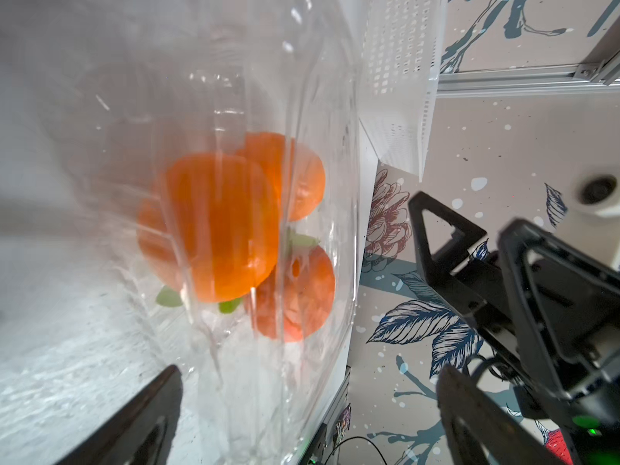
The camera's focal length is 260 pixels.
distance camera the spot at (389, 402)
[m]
The spot at (389, 402) sits about 0.693 m away.
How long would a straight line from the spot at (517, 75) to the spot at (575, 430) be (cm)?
65.7 cm
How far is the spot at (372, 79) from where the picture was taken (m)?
It's roughly 0.381 m from the lens.
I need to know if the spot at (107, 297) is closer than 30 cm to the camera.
yep
